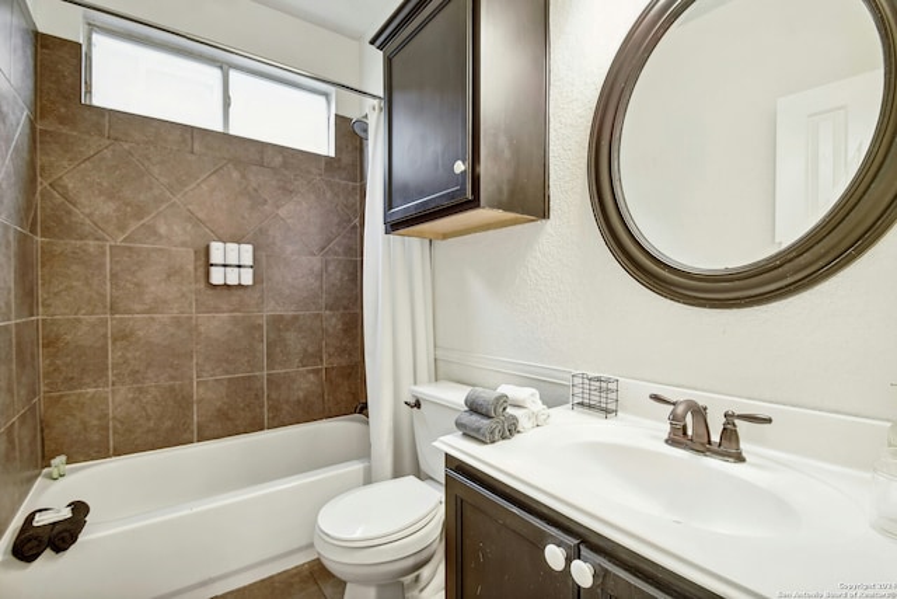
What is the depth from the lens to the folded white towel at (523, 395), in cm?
108.1
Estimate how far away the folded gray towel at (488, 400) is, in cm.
98.4
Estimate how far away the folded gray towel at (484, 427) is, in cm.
94.8
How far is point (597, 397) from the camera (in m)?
1.172
